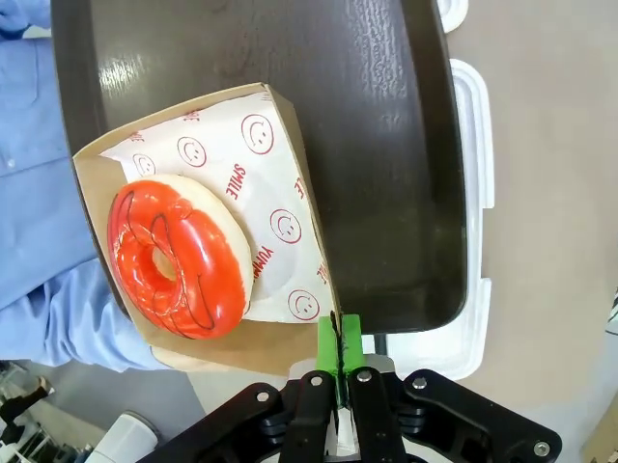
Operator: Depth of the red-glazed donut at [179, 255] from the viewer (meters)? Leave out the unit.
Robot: 0.146
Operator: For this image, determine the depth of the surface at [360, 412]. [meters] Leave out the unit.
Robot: 0.085
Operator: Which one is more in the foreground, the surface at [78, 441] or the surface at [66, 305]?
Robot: surface at [66, 305]
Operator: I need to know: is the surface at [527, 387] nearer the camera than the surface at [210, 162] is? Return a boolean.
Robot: False
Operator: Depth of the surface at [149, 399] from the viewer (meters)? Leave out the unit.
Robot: 2.285
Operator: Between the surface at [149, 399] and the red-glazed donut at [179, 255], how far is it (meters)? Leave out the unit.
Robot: 2.734
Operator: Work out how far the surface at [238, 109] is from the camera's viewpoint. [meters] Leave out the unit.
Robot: 0.139
